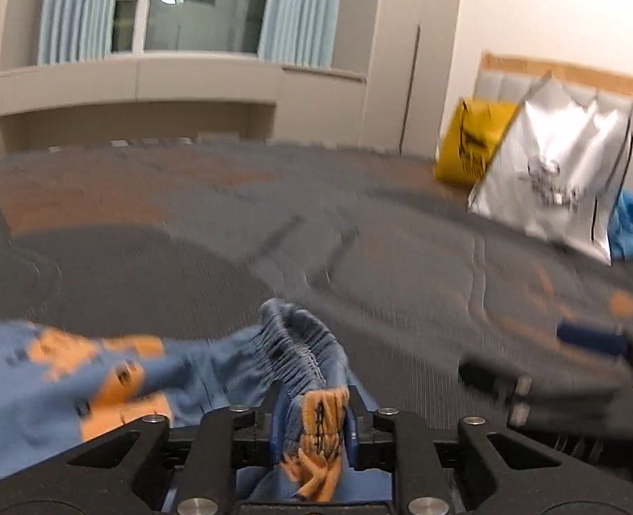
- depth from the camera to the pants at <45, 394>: 147 mm
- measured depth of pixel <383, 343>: 293 mm
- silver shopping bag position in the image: <551, 184>
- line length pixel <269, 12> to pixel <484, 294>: 2228 mm
